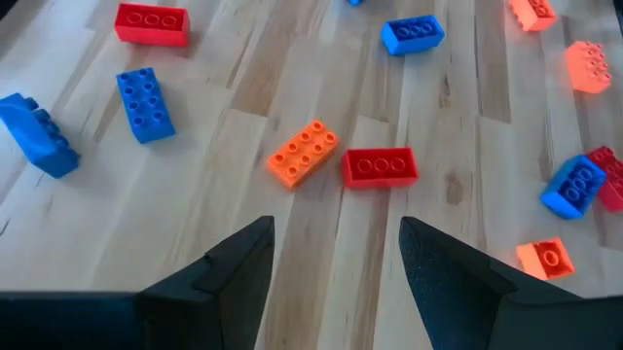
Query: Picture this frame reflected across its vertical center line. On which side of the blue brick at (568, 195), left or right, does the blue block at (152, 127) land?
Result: Right
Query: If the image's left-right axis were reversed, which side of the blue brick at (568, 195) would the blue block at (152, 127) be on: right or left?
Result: Right
